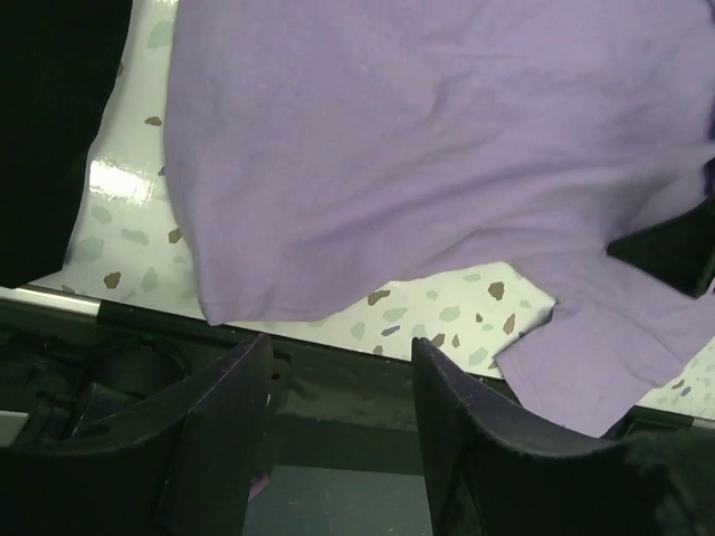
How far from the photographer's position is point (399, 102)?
289 millimetres

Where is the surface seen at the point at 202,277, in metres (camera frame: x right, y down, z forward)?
(-0.103, 0.004, 0.276)

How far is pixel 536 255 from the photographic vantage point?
37.3cm

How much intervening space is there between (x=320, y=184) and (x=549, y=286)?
0.23 m

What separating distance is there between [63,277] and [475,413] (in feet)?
0.89

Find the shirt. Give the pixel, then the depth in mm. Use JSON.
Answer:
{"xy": [426, 145], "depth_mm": 305}

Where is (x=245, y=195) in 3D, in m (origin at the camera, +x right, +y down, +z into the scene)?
(-0.076, -0.048, 0.278)

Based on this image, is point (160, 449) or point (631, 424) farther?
point (631, 424)

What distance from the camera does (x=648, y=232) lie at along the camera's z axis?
1.113 ft

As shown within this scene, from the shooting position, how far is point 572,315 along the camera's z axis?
412 mm

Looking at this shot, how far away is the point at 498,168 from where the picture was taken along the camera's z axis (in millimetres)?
331

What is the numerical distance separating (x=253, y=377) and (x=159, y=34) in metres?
0.21

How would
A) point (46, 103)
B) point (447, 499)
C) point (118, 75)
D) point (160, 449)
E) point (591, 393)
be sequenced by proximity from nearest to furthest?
point (160, 449) < point (447, 499) < point (46, 103) < point (118, 75) < point (591, 393)

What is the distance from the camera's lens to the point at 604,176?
0.37m

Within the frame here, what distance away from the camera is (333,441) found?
1.204ft

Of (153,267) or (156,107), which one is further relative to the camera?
(153,267)

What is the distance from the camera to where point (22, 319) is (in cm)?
25.5

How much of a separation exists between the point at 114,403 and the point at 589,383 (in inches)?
17.52
